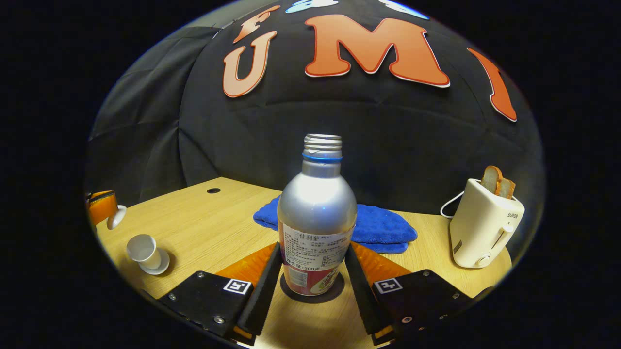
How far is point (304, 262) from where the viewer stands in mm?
98

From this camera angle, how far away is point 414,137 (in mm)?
287

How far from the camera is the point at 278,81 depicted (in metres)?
0.357

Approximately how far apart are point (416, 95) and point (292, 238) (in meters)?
0.381

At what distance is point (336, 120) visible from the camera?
35.0 cm

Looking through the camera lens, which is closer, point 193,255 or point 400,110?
point 193,255

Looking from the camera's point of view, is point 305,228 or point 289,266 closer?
point 305,228

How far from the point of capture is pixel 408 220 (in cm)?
34.7

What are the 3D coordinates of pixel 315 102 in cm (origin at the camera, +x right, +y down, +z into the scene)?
(0.8, -21.8, 34.8)

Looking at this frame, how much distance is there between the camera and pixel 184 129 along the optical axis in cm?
57.0

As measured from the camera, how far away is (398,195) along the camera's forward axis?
369mm

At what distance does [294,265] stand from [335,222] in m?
0.057

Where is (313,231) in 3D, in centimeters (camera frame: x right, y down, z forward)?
(0.1, 3.5, 8.6)

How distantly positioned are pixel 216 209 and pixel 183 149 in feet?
1.785

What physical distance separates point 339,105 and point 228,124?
0.409m

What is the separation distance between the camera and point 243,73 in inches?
15.22

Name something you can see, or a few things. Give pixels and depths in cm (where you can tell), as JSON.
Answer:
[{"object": "folded blue towel", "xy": [383, 228], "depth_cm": 27.3}, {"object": "lid", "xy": [116, 217]}, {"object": "silver water bottle", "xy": [316, 213]}, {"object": "white toaster", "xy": [482, 224]}, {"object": "open white teacup", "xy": [143, 250]}, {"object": "dark round coaster", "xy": [313, 298]}]

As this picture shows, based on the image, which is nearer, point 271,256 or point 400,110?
point 271,256
